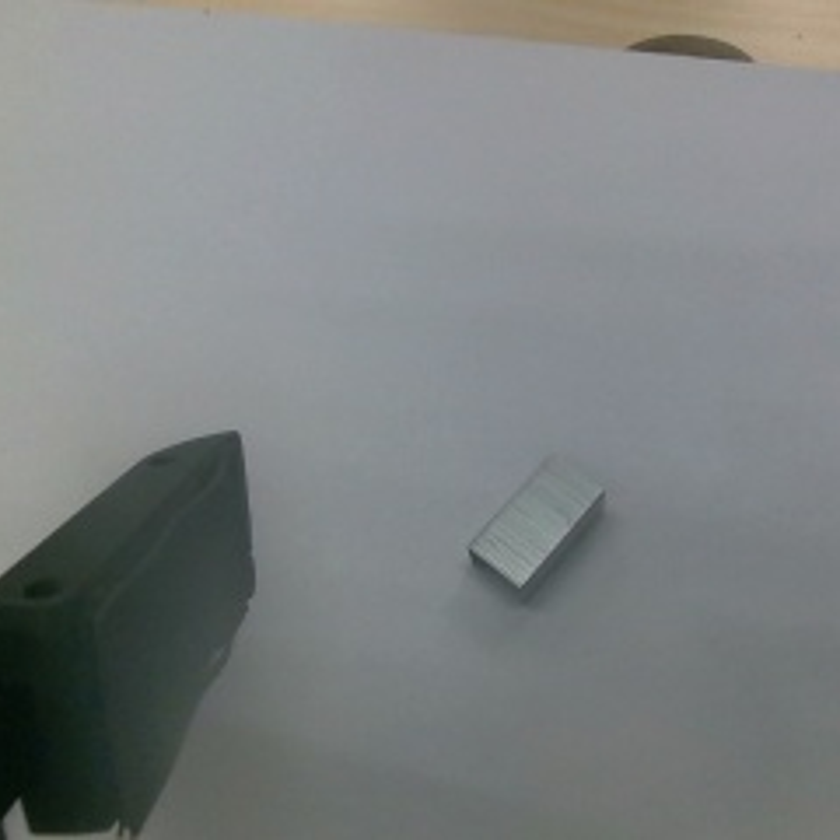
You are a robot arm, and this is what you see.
Prompt: Roughly how long would you say the small grey staple block seen at (551, 512) is? Answer in inches. No need to be exact. Say it as you would aloud.
Response: One inch.

Prompt: Quick one: depth of the small grey staple block seen at (551, 512)? Answer in inches. No need to be exact. Say it as you would aloud.
Response: Five inches.

